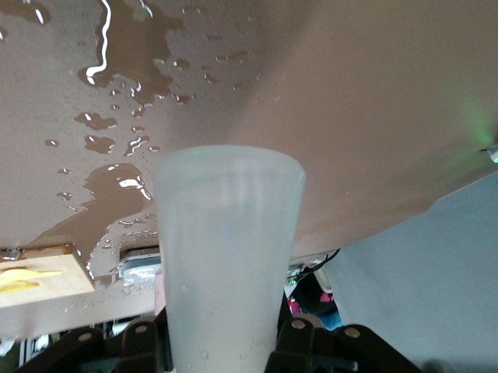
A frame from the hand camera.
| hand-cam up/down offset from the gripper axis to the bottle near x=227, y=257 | up: 0.038 meters |
